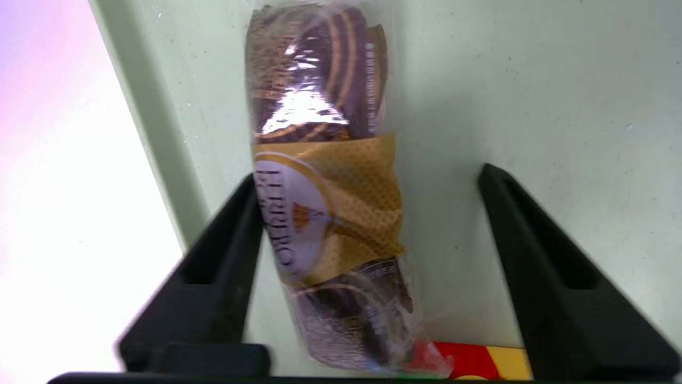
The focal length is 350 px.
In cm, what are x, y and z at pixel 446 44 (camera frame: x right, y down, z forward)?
(3.4, -5.0, 11.4)

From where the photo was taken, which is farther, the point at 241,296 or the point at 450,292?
the point at 450,292

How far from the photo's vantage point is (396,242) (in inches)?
4.30

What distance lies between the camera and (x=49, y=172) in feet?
0.44

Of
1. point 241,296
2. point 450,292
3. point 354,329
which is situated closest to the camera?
point 241,296

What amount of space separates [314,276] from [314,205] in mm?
22

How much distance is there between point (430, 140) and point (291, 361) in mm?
107

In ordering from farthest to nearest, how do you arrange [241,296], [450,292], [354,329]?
[450,292] > [354,329] > [241,296]

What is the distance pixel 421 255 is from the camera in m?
0.13

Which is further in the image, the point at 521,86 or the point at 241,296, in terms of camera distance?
the point at 521,86

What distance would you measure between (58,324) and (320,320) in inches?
4.99

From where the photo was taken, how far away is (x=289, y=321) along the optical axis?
14.1 centimetres

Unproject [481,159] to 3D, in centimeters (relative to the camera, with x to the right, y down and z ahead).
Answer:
(4.9, -1.2, 12.3)

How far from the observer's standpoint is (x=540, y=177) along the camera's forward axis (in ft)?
0.40

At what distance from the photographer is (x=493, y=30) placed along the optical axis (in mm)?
113

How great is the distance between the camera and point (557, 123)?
11.9 centimetres

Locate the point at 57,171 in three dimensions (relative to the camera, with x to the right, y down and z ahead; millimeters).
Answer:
(-111, -9, 133)

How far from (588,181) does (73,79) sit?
0.622ft

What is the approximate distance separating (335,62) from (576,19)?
84mm

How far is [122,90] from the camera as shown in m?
0.12

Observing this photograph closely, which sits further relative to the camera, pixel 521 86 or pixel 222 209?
pixel 521 86

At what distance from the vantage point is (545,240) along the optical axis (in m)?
0.09

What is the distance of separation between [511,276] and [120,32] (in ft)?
0.48
